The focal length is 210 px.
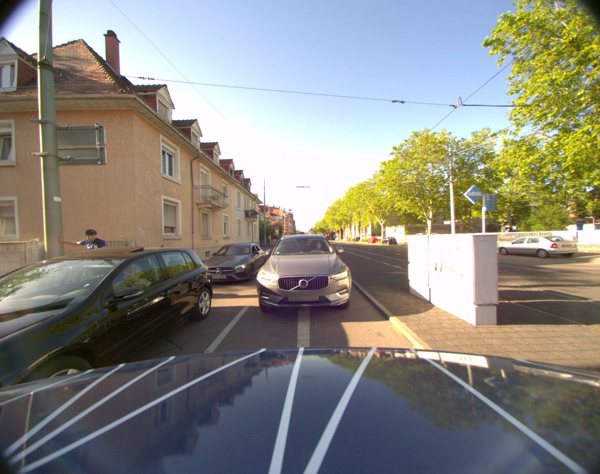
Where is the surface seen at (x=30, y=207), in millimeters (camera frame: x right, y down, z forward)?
(-11575, -1279, 9355)

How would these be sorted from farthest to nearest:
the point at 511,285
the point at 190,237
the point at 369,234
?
the point at 369,234
the point at 190,237
the point at 511,285

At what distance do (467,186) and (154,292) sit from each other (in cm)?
3288

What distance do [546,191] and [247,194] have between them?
51.8 meters

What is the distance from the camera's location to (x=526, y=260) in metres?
13.1

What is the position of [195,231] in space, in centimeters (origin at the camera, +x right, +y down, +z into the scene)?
(-703, -38, 1449)

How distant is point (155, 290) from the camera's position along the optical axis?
3.11 meters

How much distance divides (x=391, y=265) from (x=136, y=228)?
39.8ft

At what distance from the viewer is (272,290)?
3.88 meters

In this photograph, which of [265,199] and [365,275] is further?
[265,199]

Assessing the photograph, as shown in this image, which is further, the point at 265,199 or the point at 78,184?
the point at 265,199

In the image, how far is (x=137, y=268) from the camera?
294cm

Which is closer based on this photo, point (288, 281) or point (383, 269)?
point (288, 281)

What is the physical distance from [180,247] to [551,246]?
22477mm

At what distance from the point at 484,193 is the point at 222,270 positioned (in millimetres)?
30605

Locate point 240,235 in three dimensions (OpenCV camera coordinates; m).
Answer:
(-6.92, -0.20, 25.20)

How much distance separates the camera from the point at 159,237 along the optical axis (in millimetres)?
10872

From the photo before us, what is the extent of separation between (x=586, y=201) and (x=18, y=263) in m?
63.0

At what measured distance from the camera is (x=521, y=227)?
26004 millimetres

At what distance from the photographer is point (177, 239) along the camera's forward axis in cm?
1231

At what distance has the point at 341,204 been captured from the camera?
75.3m

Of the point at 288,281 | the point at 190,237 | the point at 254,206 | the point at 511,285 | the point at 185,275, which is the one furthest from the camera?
the point at 254,206

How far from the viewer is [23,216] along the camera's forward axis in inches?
369
